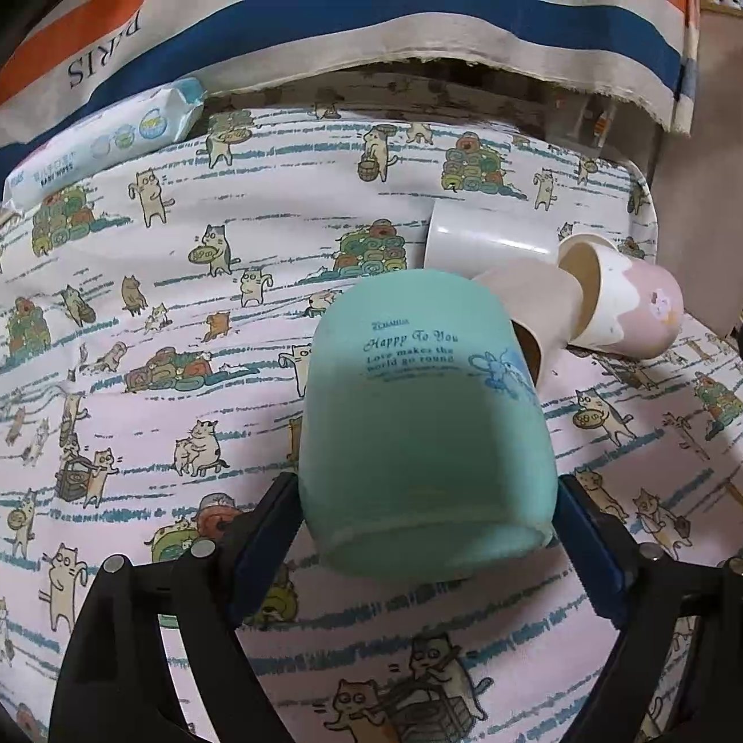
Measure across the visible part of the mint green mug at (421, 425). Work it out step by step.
Physical size ≈ 7.2 cm
Endpoints: (298, 452), (538, 401)
Size in the image = √((538 - 298)² + (452 - 401)²) = 245 px
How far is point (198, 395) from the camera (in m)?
0.190
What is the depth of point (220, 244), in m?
0.250
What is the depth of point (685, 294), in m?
0.387
